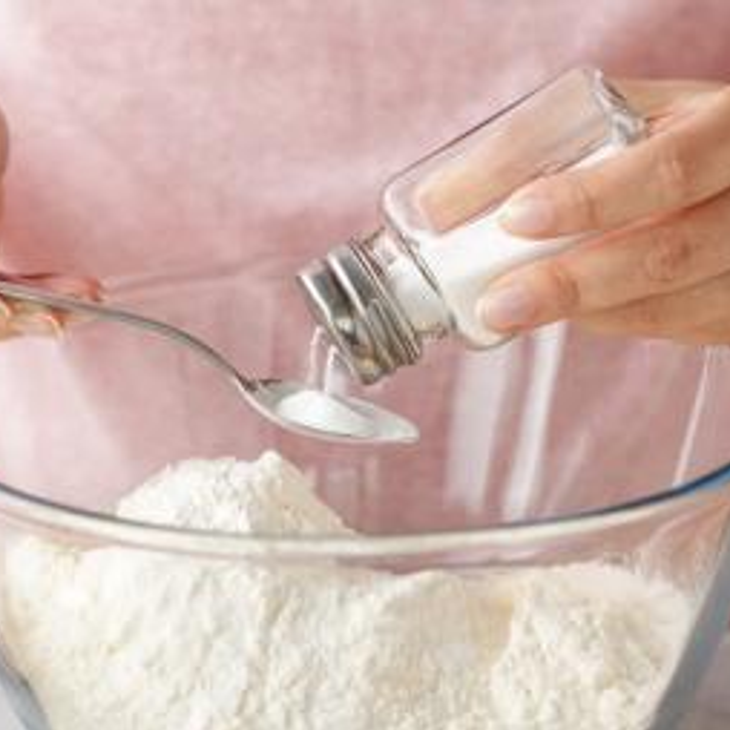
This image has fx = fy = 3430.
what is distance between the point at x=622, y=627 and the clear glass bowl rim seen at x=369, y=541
It comes to 8.9 centimeters.
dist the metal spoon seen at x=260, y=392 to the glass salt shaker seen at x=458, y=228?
About 9.4 centimeters, straight-line.
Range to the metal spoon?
Estimated at 91.8 centimeters.
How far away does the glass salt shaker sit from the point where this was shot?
It's about 85.0 centimeters away.
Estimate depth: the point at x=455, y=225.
It's 84.9 centimeters away.
